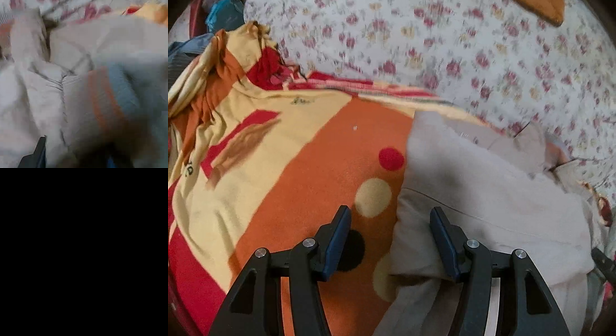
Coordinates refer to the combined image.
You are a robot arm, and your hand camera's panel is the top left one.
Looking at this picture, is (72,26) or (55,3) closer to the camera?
(72,26)

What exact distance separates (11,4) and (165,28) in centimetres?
23.8

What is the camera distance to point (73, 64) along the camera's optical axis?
0.17 meters

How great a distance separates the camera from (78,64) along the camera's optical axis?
0.17 meters

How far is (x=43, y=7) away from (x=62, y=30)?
68mm

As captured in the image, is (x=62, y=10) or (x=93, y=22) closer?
(x=93, y=22)

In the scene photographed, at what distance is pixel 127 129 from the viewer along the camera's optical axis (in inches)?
3.64

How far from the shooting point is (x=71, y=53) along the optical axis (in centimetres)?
18.3

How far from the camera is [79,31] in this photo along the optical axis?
0.655 feet

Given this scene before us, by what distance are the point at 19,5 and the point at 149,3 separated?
207 millimetres

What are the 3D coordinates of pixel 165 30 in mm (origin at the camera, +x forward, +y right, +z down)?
(168, 97, -65)

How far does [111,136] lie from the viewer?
93mm

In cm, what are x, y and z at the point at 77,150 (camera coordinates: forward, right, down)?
(9.5, -0.3, 4.1)

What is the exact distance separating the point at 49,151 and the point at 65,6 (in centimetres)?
22.7

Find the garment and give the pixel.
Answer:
(28, 114)

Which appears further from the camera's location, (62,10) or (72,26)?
(62,10)

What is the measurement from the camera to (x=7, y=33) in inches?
9.07

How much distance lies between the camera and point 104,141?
94 mm
